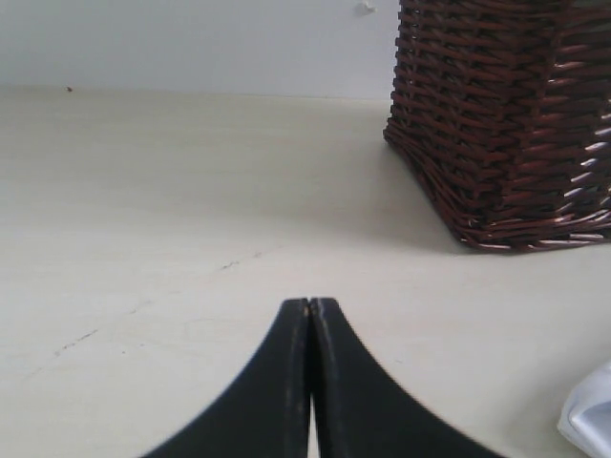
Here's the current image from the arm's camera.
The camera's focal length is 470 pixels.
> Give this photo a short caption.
Dark wicker basket on a pale surface
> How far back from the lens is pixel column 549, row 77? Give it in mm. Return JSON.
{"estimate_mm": 320}
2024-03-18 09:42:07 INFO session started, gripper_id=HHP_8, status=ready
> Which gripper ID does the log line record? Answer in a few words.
HHP_8
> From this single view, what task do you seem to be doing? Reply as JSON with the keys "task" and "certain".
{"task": "unclear; the gripper is over a pale surface near a woven basket", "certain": false}
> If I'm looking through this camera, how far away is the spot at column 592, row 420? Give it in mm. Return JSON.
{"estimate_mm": 289}
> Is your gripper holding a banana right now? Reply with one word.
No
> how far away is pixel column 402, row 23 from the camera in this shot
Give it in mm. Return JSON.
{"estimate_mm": 486}
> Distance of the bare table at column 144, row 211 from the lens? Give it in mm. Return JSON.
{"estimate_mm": 428}
